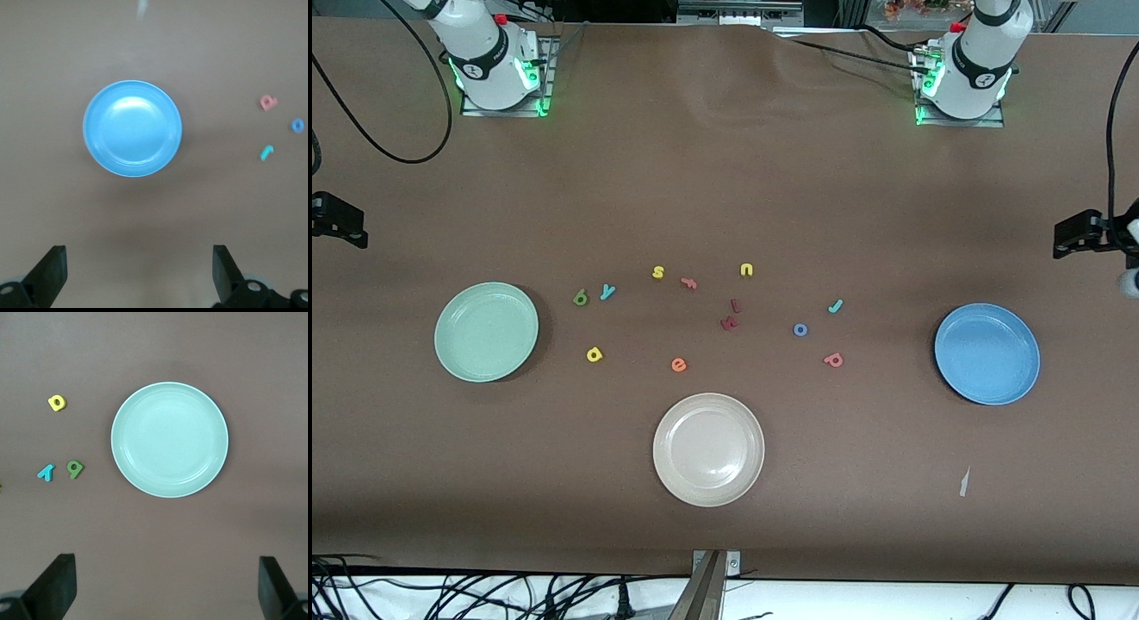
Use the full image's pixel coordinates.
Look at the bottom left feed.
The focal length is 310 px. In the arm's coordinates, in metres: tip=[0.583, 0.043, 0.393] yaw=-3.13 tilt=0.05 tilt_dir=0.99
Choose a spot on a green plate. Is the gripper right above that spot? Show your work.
Green plate: at (170, 439)
Going straight down, the gripper lands at: (188, 448)
Offset right in the image: about -0.032 m
Offset up in the image: about 0.016 m
Image right, in the arm's axes = (cos(yaw), sin(yaw)) = (cos(-3.13), sin(-3.13)) = (-1.000, -0.012)
Image up, in the arm's axes = (-sin(yaw), cos(yaw)) = (0.012, -1.000)
Move = offset right * image right + offset up * image up = -0.032 * (-1.000, -0.012) + 0.016 * (0.012, -1.000) = (0.032, -0.016) m
Goal = tip + move = (0.583, 0.043) + (0.032, -0.016) = (0.615, 0.027) m
Length of the move = sqrt(0.032^2 + (-0.016)^2) = 0.036 m
Lined up (within 0.02 m)? 0.036 >= 0.02, so no
